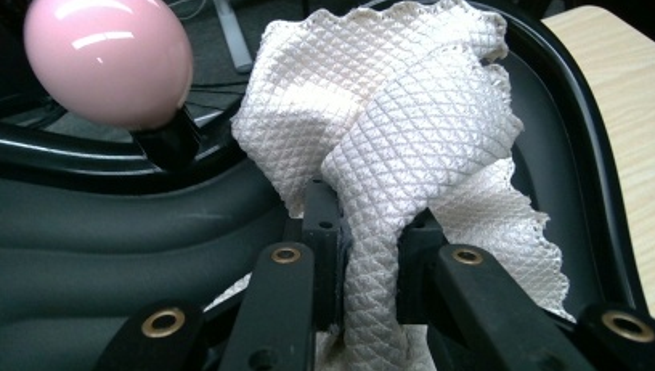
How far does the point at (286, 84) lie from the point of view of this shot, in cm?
The depth is 10.7 cm.
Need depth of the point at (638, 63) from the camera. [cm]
Roughly 41.7 cm from the viewpoint.
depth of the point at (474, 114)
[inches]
3.4 in or so.
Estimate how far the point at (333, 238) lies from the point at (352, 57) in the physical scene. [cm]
About 5.7 cm apart.
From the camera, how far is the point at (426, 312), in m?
Approximately 0.080 m.
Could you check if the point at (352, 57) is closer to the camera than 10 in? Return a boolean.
true
